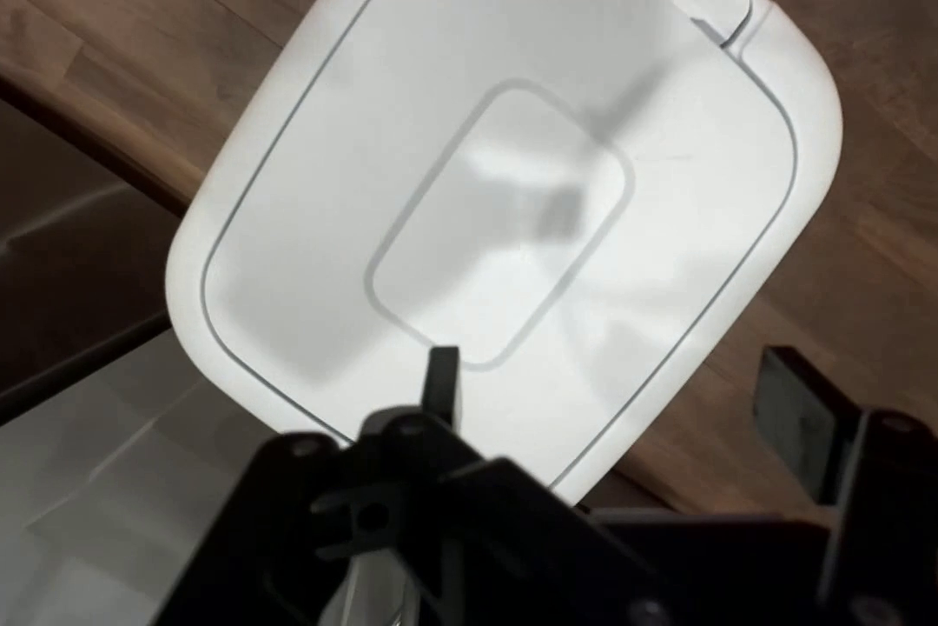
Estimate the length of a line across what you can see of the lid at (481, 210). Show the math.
Real size ≈ 26.1 cm
Edge pixels: (314, 76), (665, 357)
Size in the image = √((665 − 314)² + (357 − 76)²) = 450 px
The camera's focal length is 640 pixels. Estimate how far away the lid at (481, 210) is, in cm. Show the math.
Distance = focal length × real size ÷ size in the image = 640 × 26.1 ÷ 450 = 37.1 cm
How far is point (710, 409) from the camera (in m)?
1.015
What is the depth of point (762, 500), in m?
1.054
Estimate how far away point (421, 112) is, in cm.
37.0
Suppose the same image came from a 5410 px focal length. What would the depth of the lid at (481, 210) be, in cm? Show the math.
Distance = focal length × real size ÷ size in the image = 5410 × 26.1 ÷ 450 = 313.8 cm
